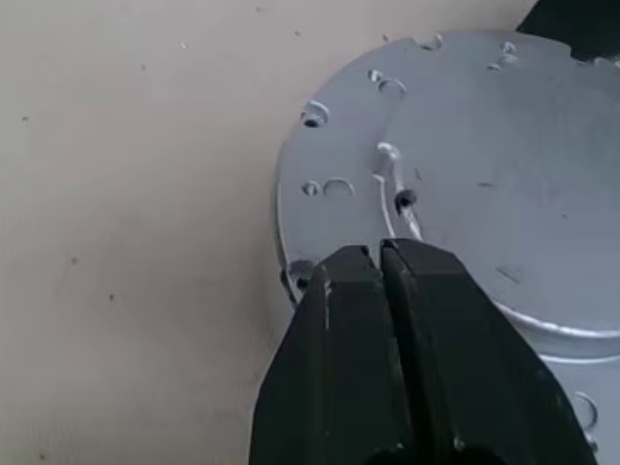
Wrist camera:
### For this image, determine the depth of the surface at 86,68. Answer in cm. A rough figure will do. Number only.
15

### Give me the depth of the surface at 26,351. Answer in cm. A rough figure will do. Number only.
12

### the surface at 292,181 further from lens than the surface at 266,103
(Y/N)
N

